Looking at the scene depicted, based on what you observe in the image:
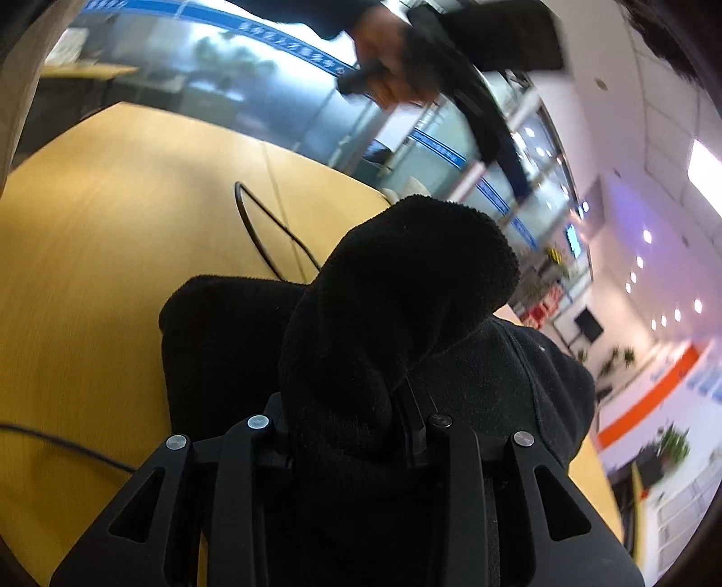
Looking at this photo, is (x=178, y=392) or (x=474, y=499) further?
(x=178, y=392)

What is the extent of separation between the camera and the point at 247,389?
111mm

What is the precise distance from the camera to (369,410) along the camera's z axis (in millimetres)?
82

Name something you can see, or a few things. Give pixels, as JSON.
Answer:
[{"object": "black cable", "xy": [254, 238]}]

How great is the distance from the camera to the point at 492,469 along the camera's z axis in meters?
0.068

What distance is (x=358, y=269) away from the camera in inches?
3.66

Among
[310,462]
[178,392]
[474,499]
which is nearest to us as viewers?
[474,499]

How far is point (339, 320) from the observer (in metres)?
0.089

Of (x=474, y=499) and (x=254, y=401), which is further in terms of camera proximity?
(x=254, y=401)

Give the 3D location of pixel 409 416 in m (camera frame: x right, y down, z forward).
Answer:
(0.020, 0.041, 0.087)

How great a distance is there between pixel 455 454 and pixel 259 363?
0.087 m

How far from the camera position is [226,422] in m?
0.103

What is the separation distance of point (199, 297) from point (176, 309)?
1.5 centimetres

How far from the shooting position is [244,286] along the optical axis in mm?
129

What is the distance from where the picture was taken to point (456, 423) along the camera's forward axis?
80mm

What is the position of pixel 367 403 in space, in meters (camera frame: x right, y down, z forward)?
(0.005, 0.034, 0.082)

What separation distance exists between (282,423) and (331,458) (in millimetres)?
21

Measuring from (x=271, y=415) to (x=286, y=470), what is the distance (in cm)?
2.2
